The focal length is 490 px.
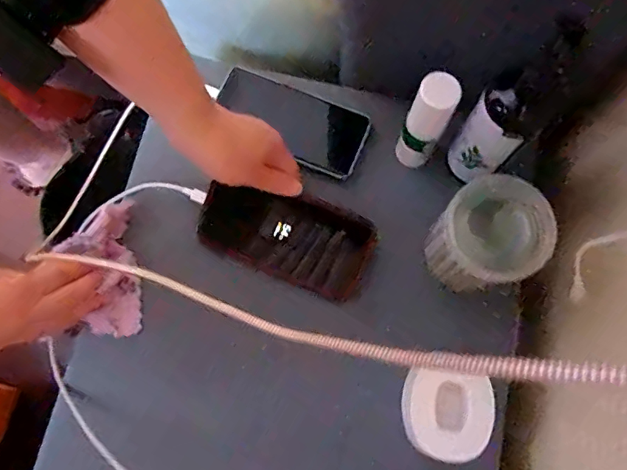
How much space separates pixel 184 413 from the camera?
463 mm

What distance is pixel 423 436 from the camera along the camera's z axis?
42.2 centimetres

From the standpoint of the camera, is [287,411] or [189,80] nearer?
[189,80]

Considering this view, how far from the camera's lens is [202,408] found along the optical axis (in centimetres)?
46.8

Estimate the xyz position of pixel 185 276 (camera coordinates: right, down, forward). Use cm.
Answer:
(-12.6, 4.1, 48.3)

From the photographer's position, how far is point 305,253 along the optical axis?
46.8 cm

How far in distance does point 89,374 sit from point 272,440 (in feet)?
0.599

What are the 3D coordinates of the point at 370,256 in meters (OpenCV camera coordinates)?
(0.053, 0.020, 0.457)

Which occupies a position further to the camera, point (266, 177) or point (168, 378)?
point (168, 378)

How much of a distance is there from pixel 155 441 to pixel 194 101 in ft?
1.002

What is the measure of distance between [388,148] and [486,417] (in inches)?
10.85

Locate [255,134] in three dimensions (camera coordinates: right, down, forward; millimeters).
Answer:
(-48, -84, 408)

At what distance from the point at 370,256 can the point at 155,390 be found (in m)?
0.241

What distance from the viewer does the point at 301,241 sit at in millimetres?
467

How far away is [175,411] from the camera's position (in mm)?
463

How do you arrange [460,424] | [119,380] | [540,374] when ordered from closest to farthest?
[540,374], [460,424], [119,380]

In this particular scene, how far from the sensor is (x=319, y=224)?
464mm

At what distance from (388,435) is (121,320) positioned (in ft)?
0.899

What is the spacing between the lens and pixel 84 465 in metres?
0.467

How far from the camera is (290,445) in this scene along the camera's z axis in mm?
458

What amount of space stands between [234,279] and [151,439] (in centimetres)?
16.5

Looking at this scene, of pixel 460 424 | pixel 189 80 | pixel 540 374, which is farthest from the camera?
pixel 460 424
